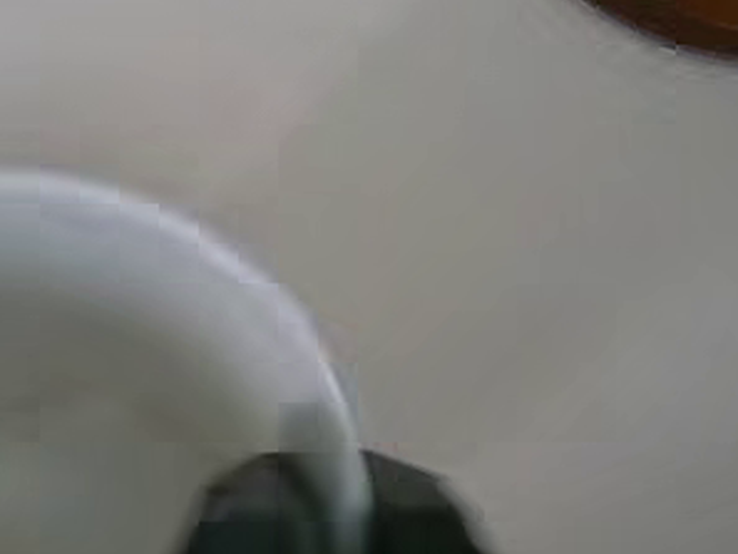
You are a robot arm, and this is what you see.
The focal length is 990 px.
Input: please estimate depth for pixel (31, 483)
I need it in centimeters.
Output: 13.0 cm
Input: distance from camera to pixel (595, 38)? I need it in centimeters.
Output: 20.3 cm
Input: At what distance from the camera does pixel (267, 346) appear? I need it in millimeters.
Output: 92 mm
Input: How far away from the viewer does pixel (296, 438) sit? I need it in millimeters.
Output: 89 mm
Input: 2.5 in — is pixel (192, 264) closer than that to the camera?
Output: no
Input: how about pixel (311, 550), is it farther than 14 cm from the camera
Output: no
